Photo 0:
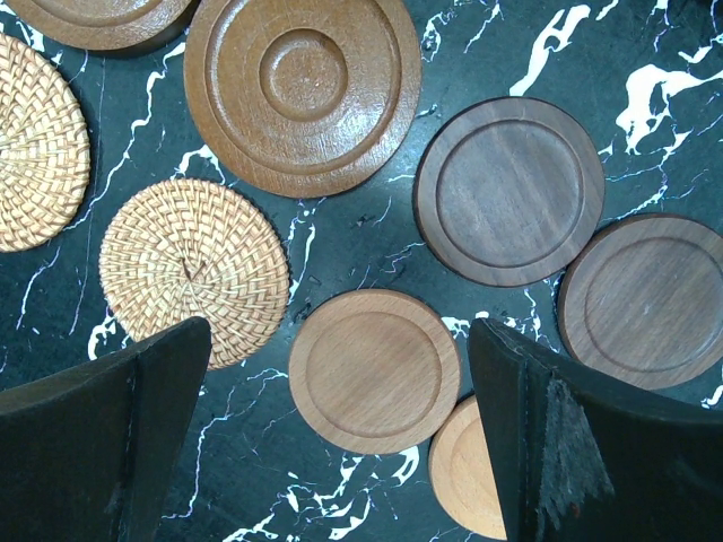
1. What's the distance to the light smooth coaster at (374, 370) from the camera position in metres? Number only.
0.229
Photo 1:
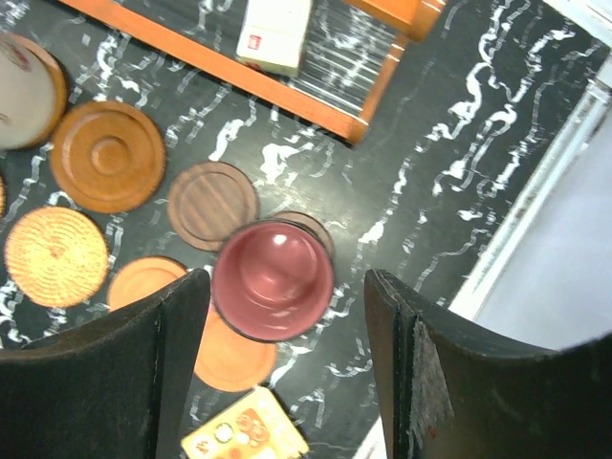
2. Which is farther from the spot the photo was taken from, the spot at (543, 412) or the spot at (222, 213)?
spot at (222, 213)
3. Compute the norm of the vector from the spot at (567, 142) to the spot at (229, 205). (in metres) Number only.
0.363
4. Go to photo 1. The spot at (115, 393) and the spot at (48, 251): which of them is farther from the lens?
spot at (48, 251)
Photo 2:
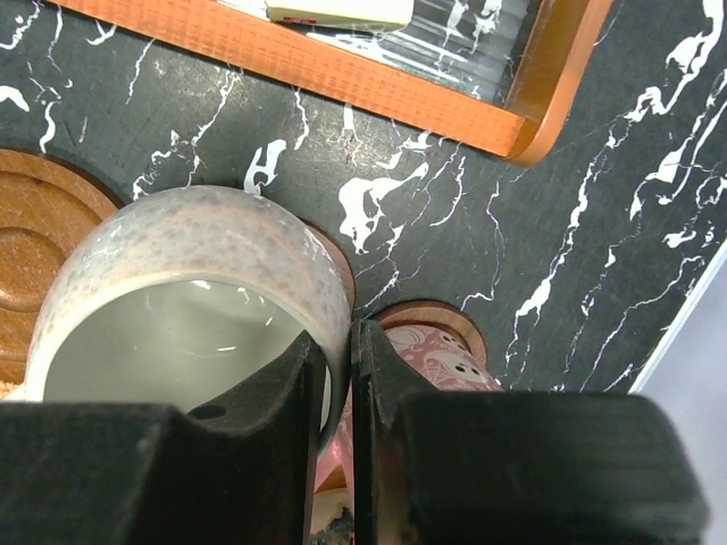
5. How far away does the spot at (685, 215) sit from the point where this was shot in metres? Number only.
0.278
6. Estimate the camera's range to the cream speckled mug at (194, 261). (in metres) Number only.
0.102
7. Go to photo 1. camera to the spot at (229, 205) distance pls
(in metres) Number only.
0.374
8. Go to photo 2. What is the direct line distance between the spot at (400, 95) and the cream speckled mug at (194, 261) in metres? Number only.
0.131
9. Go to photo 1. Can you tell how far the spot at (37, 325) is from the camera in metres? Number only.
0.375
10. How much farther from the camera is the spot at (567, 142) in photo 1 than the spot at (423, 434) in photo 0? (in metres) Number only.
0.165
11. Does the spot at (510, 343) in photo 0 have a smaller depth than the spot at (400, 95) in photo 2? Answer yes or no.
Yes
